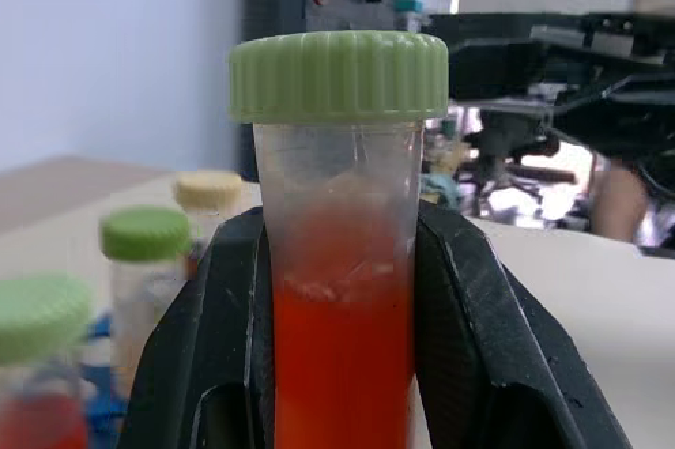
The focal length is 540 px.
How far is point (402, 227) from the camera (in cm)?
7.9
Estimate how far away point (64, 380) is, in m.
0.15
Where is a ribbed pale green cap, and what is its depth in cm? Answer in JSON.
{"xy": [325, 76], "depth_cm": 7.2}
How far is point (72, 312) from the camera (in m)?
0.14
